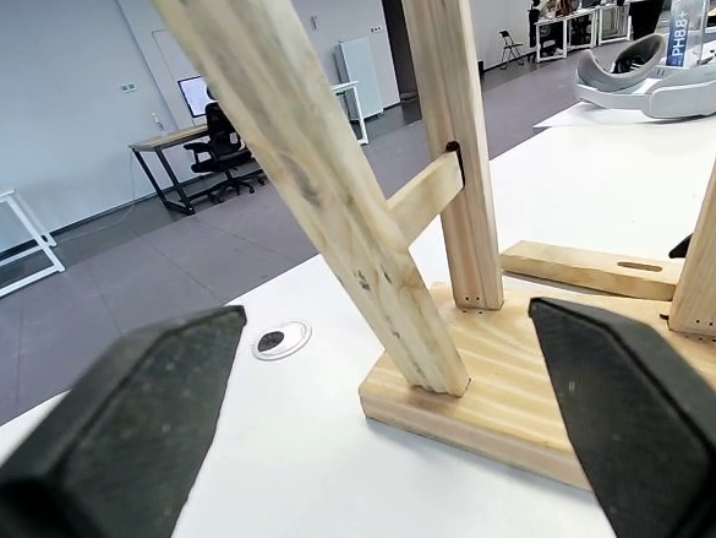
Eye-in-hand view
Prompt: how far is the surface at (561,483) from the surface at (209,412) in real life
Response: ~0.200 meters

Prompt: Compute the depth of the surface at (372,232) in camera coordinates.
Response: ~0.158 meters

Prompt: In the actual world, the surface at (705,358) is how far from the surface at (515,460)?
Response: ~0.125 meters

